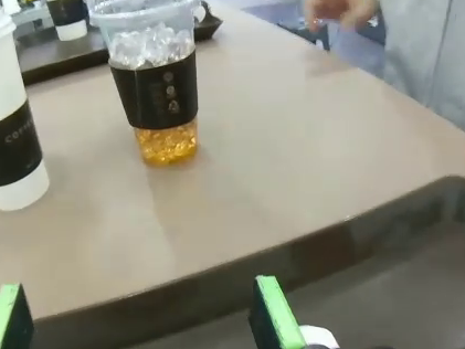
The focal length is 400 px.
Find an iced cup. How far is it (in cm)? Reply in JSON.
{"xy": [145, 3], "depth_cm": 28.5}
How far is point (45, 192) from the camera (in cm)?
36.1
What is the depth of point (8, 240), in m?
0.312
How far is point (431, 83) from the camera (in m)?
0.437
